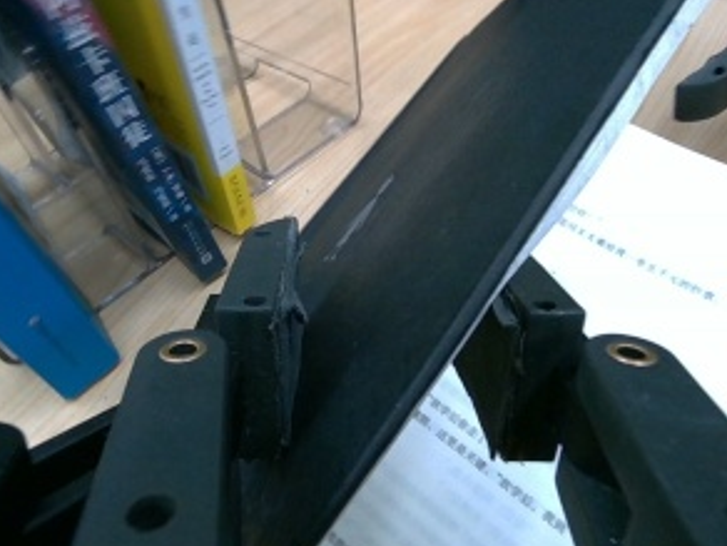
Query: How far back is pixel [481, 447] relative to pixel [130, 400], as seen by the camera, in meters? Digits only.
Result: 0.141
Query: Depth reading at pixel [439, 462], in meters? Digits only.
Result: 0.201
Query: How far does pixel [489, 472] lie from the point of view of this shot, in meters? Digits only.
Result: 0.198
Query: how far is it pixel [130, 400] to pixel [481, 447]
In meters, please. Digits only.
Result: 0.166
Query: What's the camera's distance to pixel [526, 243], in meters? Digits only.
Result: 0.072
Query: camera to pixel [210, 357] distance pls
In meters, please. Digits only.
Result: 0.072
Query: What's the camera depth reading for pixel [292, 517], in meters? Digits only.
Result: 0.071
